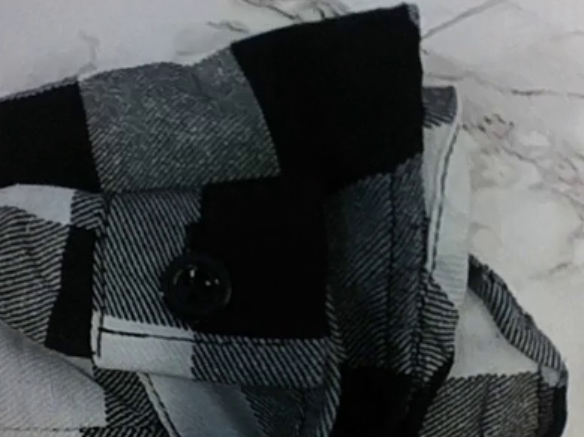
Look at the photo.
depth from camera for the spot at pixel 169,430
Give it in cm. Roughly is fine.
approximately 9 centimetres
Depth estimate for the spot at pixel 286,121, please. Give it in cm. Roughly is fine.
approximately 9 centimetres
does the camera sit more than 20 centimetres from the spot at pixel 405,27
nope
